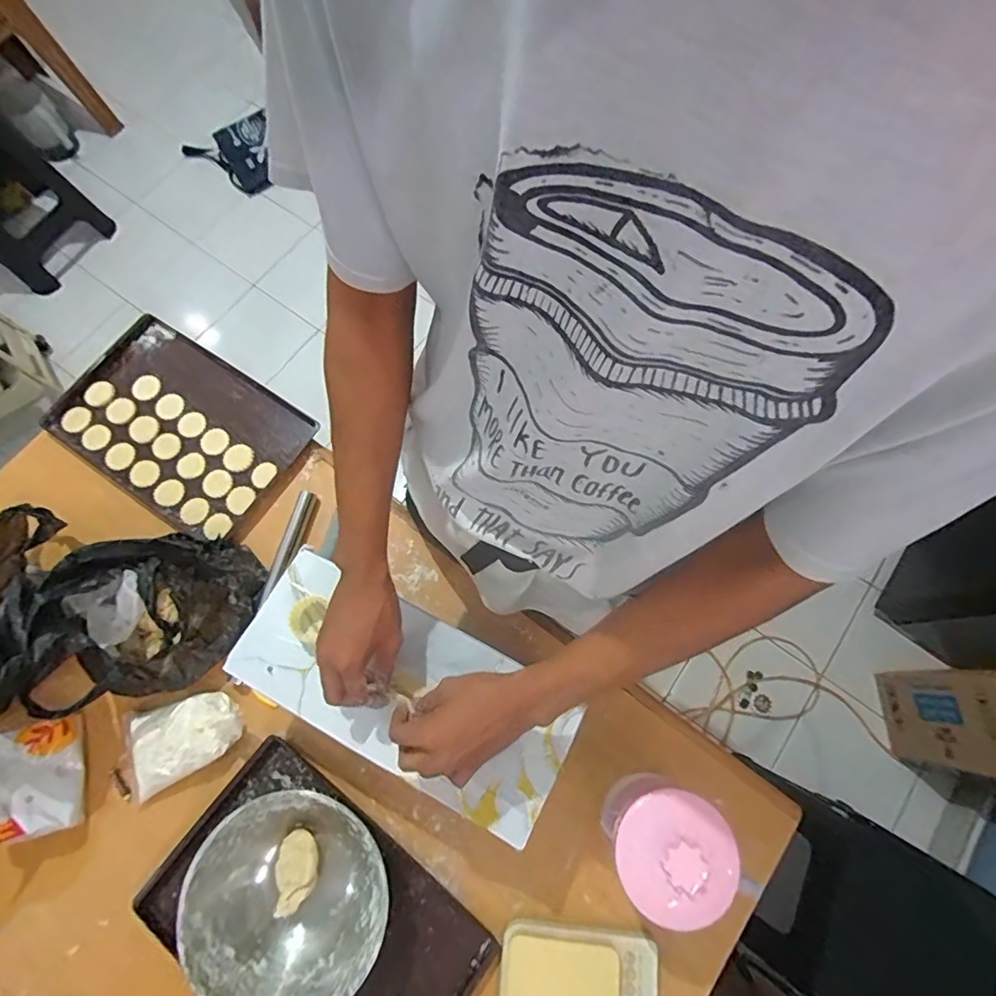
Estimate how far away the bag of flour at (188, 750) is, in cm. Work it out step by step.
Edges: (129, 772), (239, 707)
True size: about 16.3 cm
Size in pixels = sqrt((239 - 129)^2 + (772 - 707)^2) = 128 px
Focal length: about 530 px
Distance from the camera = focal length * true size / size in pixels = 530 * 16.3 / 128 = 67.5 cm
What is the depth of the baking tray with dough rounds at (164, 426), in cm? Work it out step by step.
Edges: (91, 366), (269, 496)
True size: about 34.3 cm
Size in pixels = sqrt((269 - 91)^2 + (496 - 366)^2) = 220 px
Distance from the camera = focal length * true size / size in pixels = 530 * 34.3 / 220 = 82.6 cm
